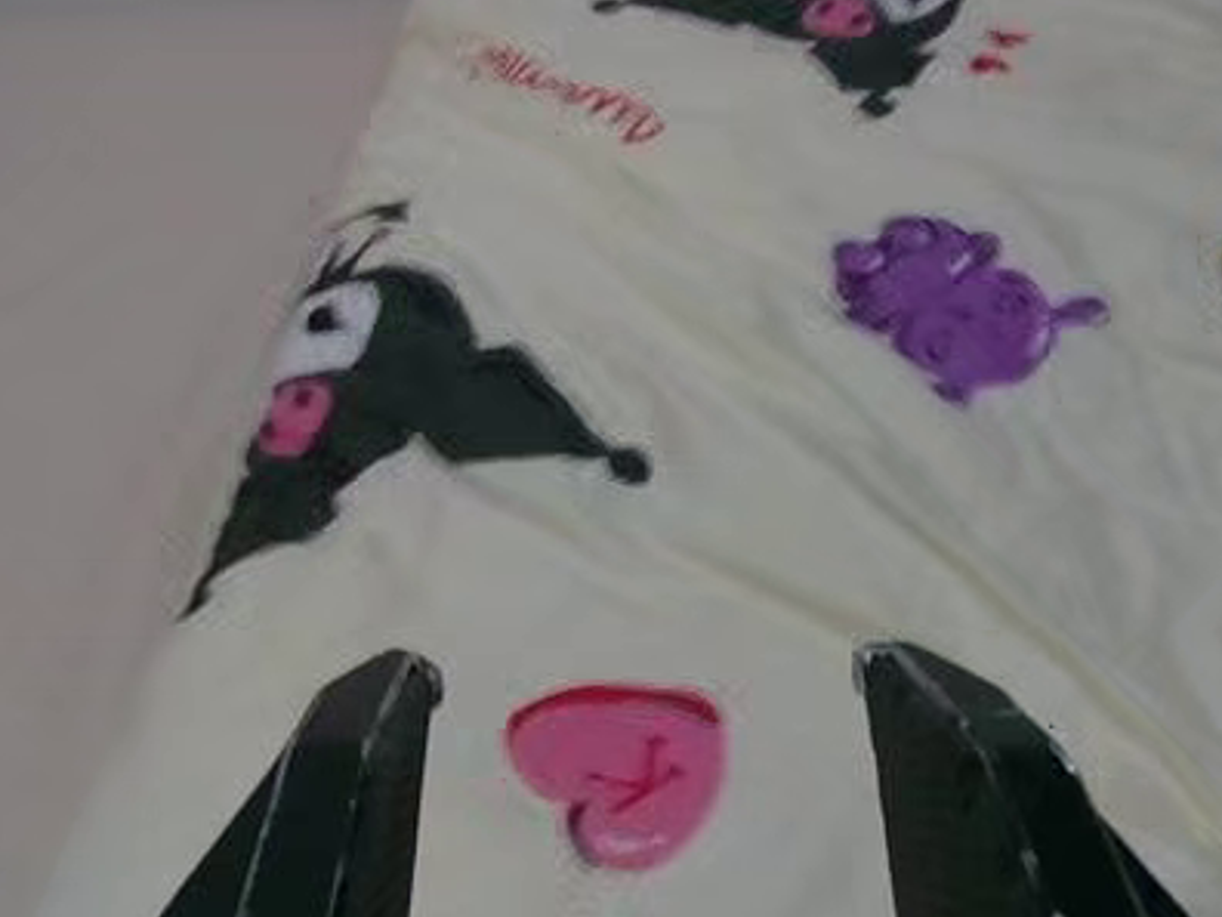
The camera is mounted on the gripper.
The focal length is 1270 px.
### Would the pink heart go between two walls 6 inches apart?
yes

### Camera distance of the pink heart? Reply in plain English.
About 15 inches from the camera.

